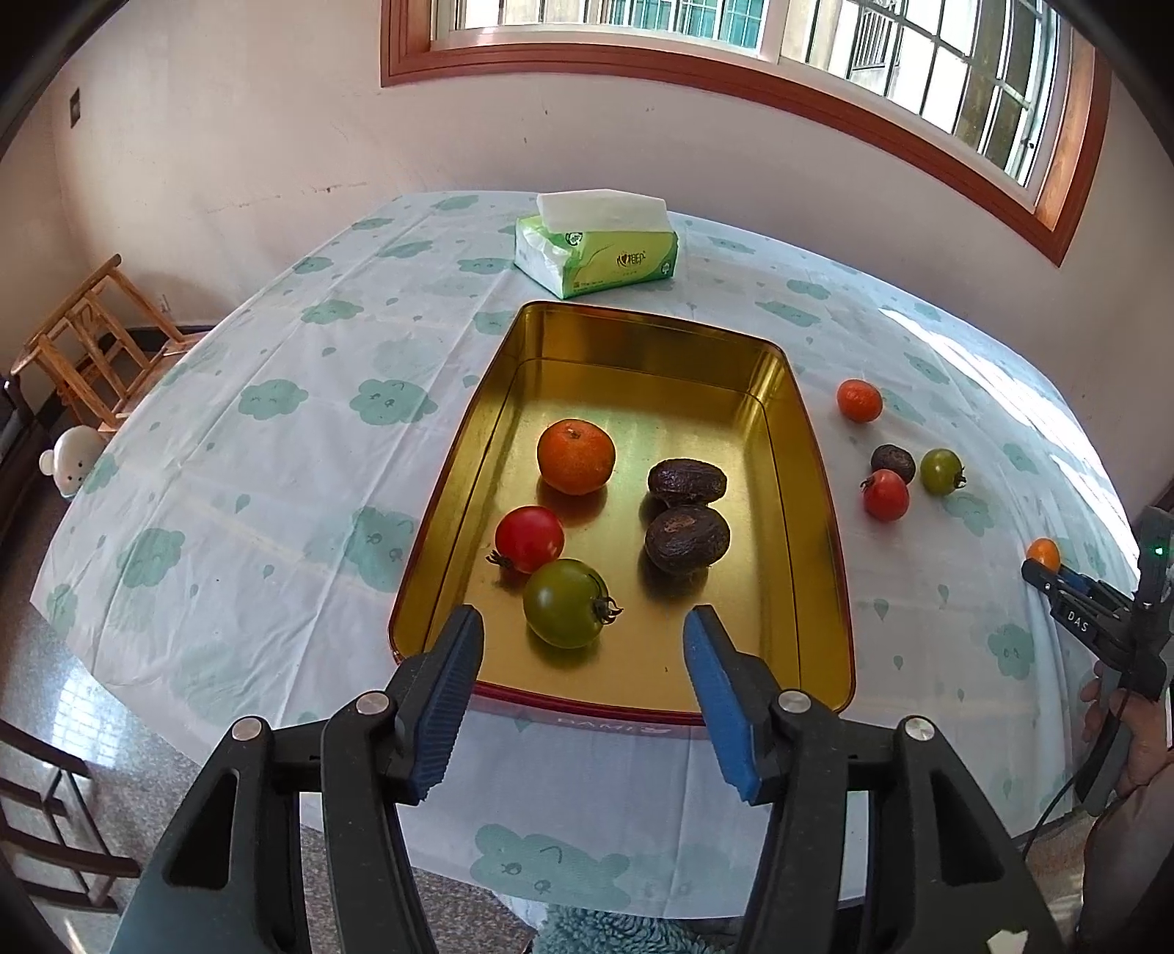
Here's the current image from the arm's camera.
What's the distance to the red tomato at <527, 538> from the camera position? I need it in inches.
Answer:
7.7 in
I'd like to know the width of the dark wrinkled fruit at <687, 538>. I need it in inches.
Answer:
1.5 in
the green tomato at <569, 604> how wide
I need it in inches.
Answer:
1.4 in
